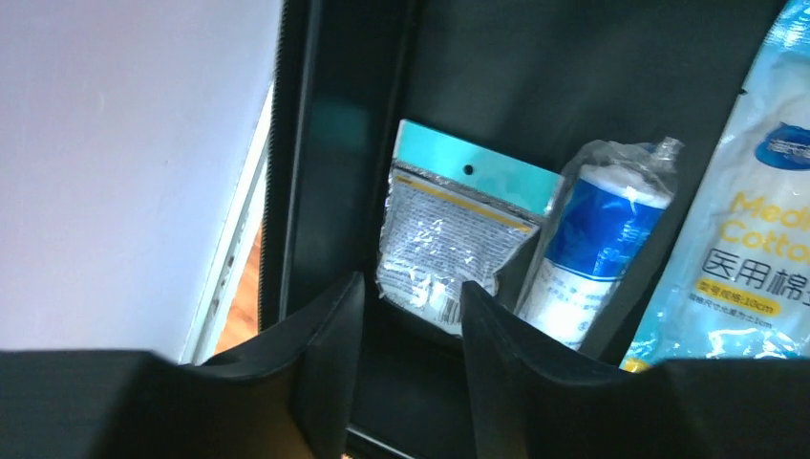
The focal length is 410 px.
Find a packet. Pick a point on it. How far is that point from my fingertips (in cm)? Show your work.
Where the fingertips would meet: at (410, 285), depth ~ 14.9 cm
Packet: at (617, 190), depth ~ 14.8 cm
Forward = object depth - fingertip depth = 14.8 - 14.9 = -0.1 cm
Right of the fingertips ~ 7.5 cm
Down from the fingertips ~ -3.4 cm
Straight-line distance = sqrt(forward**2 + right**2 + down**2) = sqrt((-0.1)**2 + 7.5**2 + (-3.4)**2) = 8.2 cm
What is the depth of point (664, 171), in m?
0.15
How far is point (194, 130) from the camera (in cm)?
23.8
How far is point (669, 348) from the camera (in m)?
0.17
